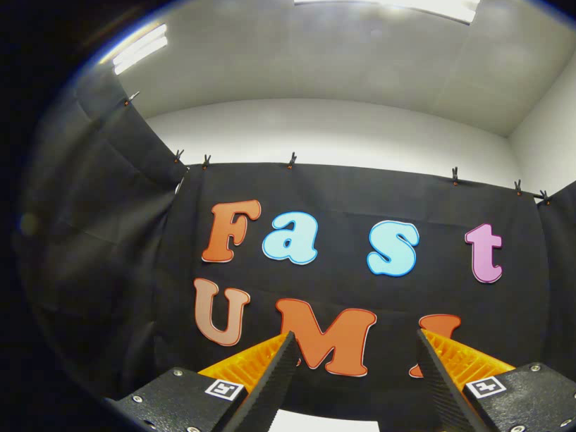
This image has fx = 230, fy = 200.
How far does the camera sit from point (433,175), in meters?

0.866 meters

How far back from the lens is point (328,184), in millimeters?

969 millimeters

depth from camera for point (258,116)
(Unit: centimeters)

211.8 centimeters

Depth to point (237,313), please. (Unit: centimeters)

78.6 centimeters

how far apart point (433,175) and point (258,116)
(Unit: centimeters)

183.4 centimeters

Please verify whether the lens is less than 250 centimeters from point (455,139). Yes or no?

yes

